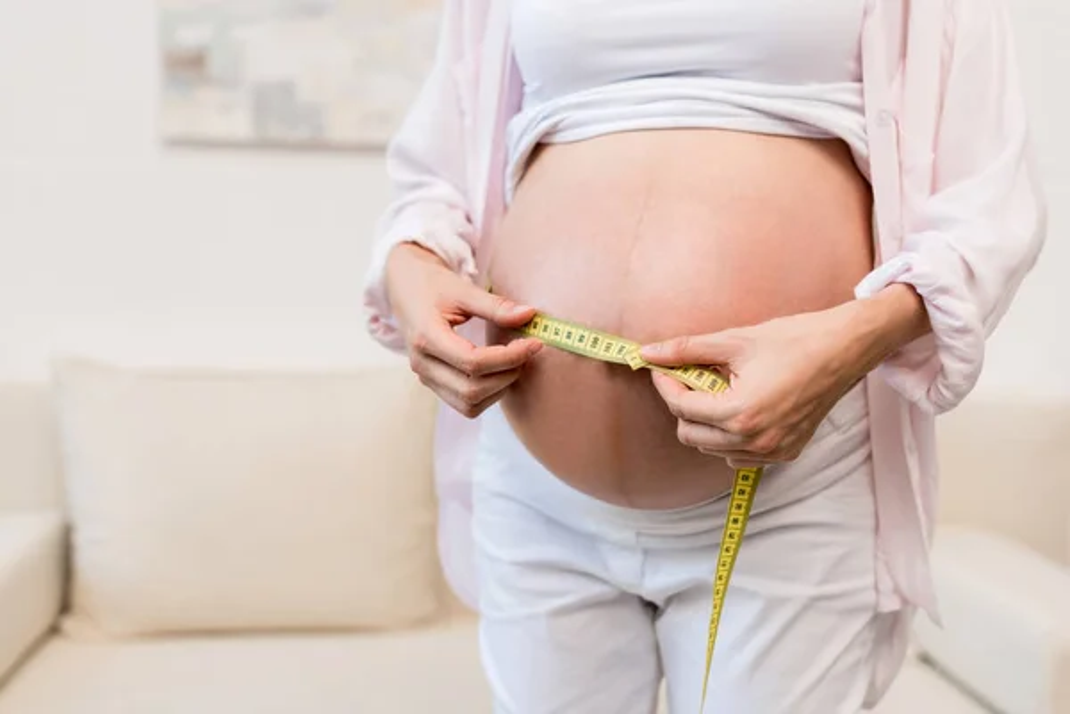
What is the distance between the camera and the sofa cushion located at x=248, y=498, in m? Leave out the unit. 2.55
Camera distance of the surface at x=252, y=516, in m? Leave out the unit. 2.54
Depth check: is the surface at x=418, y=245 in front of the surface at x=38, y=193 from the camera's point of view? Yes
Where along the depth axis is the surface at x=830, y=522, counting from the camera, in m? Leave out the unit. 1.54
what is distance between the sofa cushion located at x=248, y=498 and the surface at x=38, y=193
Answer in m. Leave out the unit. 0.65
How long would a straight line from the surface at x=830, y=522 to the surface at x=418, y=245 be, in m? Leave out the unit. 0.48
